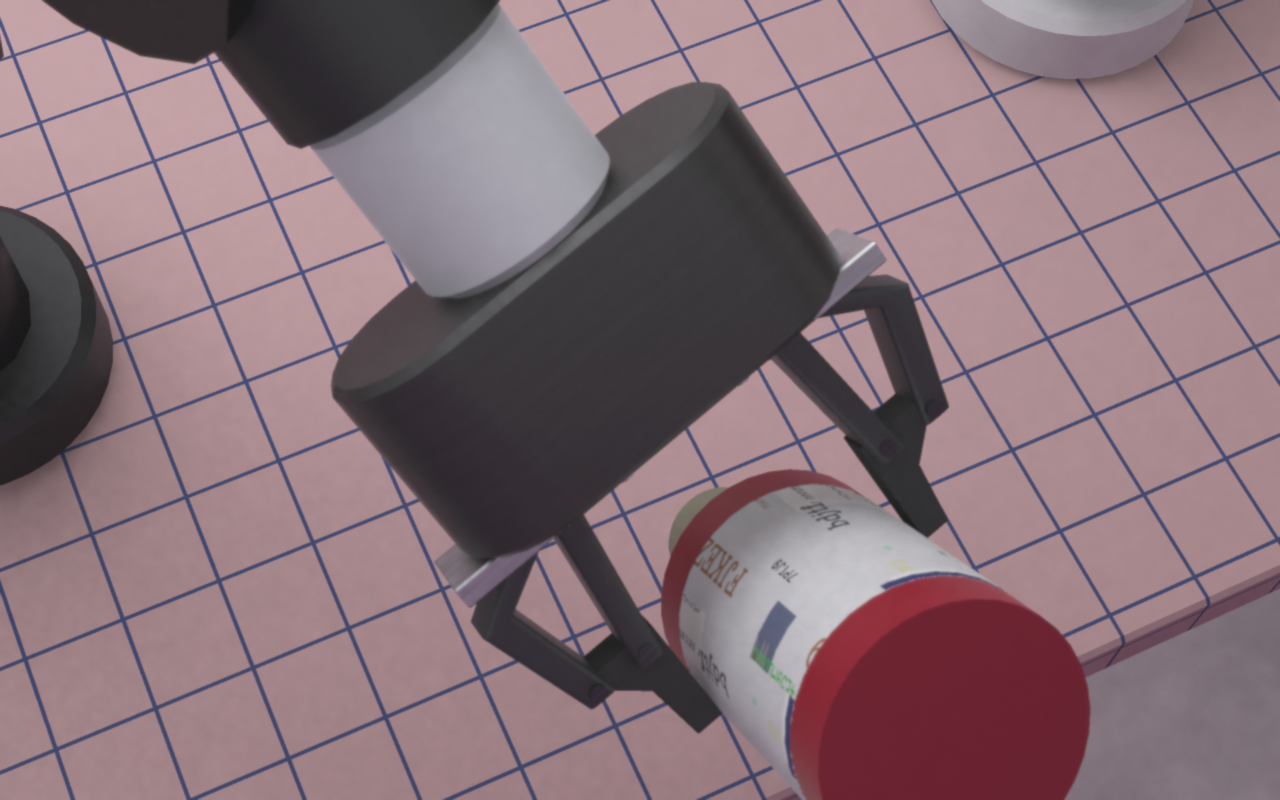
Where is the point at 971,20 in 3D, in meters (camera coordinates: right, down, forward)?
(0.126, -0.144, 0.754)

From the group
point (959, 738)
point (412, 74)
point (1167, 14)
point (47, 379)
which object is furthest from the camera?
point (1167, 14)

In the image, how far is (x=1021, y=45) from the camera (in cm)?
74.7

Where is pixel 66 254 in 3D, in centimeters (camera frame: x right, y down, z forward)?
(-19.6, -5.0, 68.0)

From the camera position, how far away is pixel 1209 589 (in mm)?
672

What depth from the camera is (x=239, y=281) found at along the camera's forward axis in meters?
0.716

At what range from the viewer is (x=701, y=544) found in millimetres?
496

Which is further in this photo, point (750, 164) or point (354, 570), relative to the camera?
point (354, 570)

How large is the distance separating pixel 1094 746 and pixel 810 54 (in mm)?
755

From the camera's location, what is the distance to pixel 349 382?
1.425 ft

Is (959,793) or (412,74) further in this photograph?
(959,793)

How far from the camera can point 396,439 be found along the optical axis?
0.430 m

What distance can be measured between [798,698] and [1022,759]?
0.170ft

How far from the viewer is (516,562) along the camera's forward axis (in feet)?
1.483

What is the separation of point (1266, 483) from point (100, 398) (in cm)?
40.5

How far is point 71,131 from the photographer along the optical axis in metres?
0.743

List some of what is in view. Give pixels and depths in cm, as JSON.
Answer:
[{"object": "bottle", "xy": [867, 650], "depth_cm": 41.6}]

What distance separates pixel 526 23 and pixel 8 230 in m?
0.212
